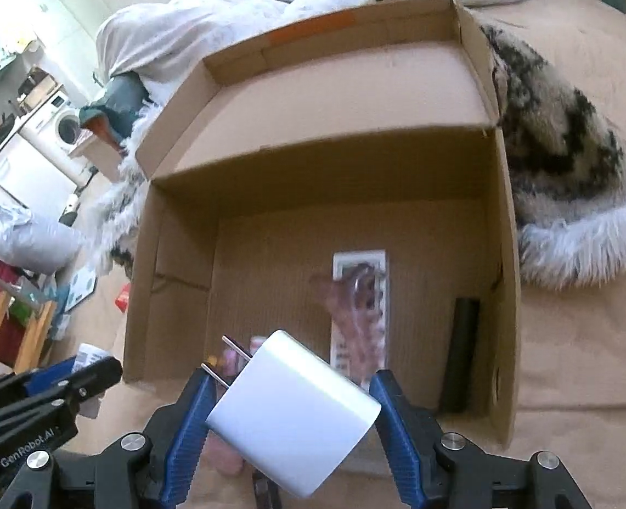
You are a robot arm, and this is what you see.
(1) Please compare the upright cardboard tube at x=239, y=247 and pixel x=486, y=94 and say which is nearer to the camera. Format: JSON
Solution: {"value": null}
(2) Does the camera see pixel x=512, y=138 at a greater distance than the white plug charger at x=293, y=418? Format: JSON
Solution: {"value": true}
